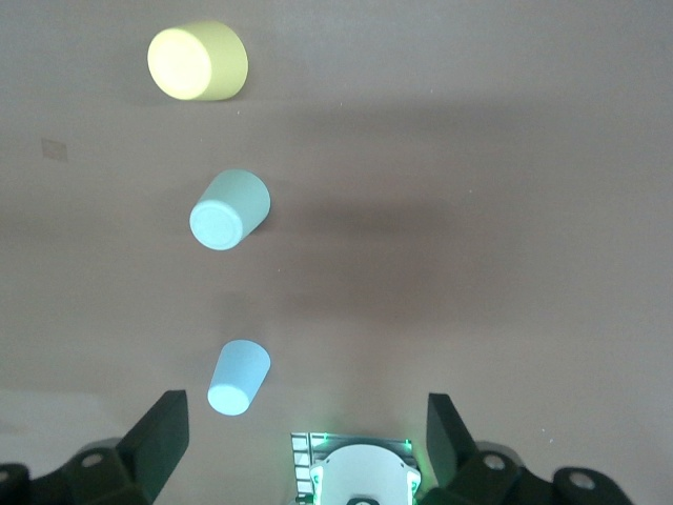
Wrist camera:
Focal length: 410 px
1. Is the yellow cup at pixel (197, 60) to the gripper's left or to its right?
left
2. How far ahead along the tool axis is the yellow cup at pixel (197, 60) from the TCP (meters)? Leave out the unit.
0.208
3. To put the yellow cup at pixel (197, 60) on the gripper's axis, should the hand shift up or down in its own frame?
up
